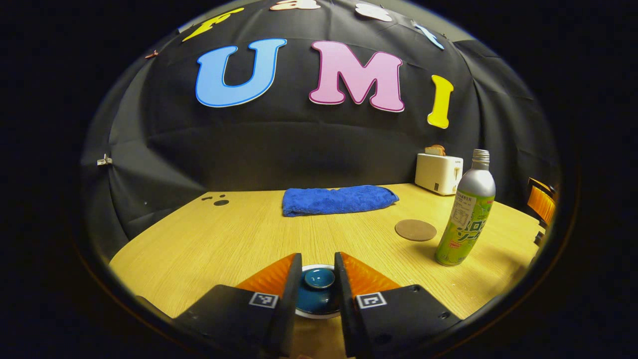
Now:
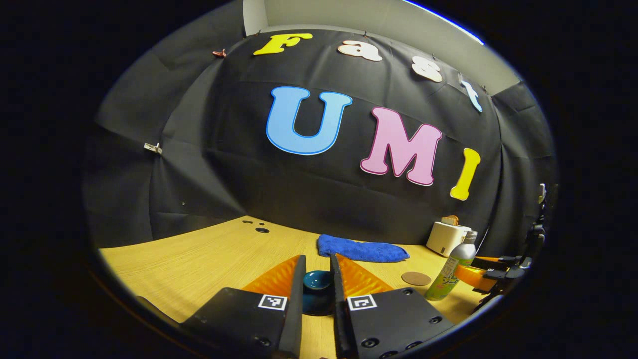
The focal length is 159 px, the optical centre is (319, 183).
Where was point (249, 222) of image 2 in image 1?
[208, 198]
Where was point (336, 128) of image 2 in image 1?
[271, 68]
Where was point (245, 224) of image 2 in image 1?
[204, 201]
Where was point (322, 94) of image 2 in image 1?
[251, 44]
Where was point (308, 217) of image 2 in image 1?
[267, 174]
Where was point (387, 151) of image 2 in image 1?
[338, 79]
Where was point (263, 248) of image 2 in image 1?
[216, 224]
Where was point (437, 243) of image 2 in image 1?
[428, 179]
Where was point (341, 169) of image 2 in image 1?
[288, 109]
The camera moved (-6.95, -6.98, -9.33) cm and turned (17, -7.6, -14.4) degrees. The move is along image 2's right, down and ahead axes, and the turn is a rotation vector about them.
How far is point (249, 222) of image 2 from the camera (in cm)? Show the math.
Match in image 1: (208, 198)
Lens distortion: too large to triangulate
Depth by eye: about 60.4 cm
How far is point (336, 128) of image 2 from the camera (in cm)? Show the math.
Match in image 1: (271, 68)
Lens distortion: too large to triangulate
Depth by eye: about 58.3 cm
